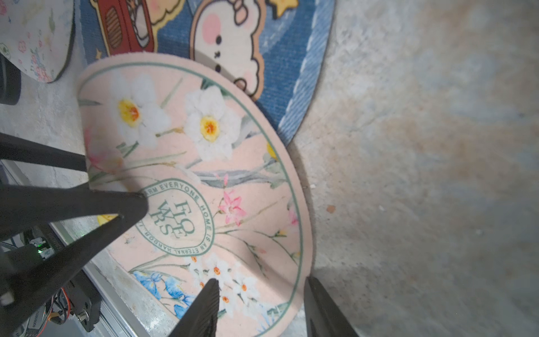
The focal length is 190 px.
[request] Should you shift left or right to be lined up with the pink flower coaster located at x=204, y=175?
[A] left
[B] right
[reply] A
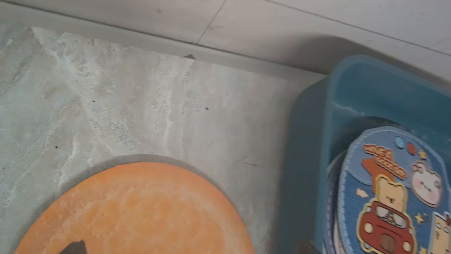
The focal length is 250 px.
[request] Should you shift left or right to be lined up with the plain orange coaster located at x=146, y=220?
[A] right
[B] left
[reply] B
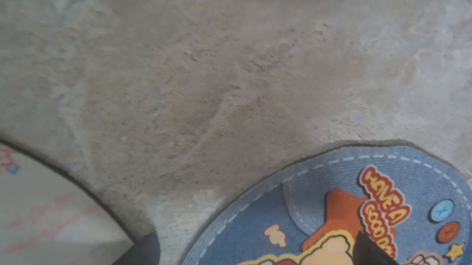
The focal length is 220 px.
[request] Should you shift left or right to be lined up with the pale butterfly coaster located at x=16, y=233?
[A] right
[B] left
[reply] B
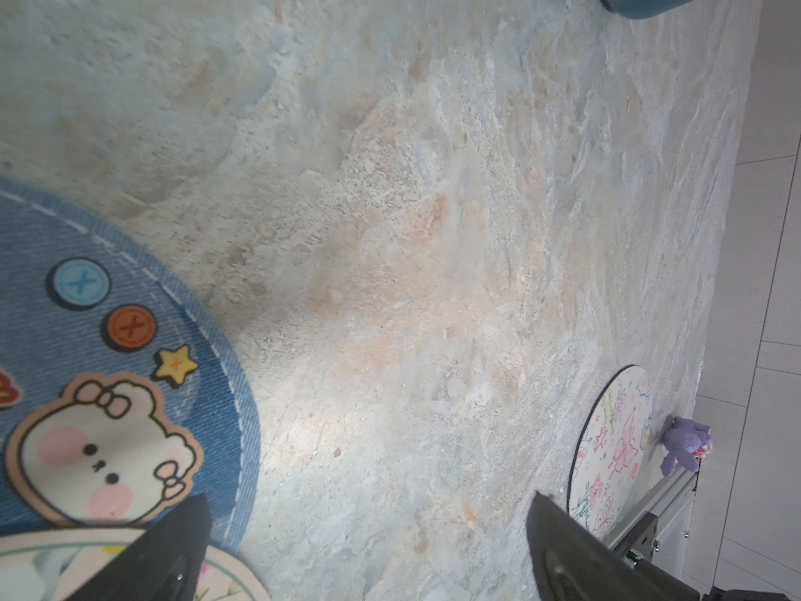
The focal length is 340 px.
[request] Should you shift left or right to be lined up with the blue denim coaster located at x=58, y=338?
[A] right
[B] left
[reply] B
